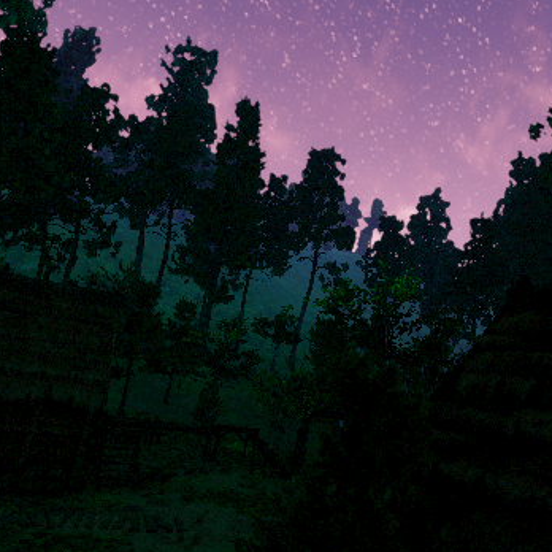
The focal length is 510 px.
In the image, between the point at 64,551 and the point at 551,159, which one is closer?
the point at 64,551

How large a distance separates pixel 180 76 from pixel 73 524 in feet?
202

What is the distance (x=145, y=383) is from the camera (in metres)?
51.0

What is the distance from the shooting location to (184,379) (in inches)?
2110

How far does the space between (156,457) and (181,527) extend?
10.2m

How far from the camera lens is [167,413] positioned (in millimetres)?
42738

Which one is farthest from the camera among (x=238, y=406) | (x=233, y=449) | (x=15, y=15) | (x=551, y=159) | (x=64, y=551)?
(x=551, y=159)

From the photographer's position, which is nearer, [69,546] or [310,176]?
[69,546]

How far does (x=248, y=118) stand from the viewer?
63601 millimetres

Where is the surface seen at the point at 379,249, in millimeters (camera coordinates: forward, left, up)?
(71394, -14976, 4060)

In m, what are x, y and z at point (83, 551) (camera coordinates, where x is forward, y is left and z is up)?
(15.62, 5.11, -7.27)

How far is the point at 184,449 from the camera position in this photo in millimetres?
30311

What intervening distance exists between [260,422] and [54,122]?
3621cm

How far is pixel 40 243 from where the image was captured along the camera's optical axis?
50.4 metres

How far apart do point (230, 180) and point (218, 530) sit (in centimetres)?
5365

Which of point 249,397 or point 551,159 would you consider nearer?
point 249,397

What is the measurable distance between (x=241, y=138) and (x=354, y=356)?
196 feet

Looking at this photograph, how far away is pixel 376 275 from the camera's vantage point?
70.8 m

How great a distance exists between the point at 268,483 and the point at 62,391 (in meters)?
10.9

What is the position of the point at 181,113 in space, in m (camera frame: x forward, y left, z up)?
(63.04, 11.75, 20.78)

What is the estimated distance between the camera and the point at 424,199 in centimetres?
7604

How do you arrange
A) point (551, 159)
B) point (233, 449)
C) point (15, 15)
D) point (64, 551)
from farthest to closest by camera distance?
point (551, 159) → point (15, 15) → point (233, 449) → point (64, 551)

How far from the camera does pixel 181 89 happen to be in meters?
72.0
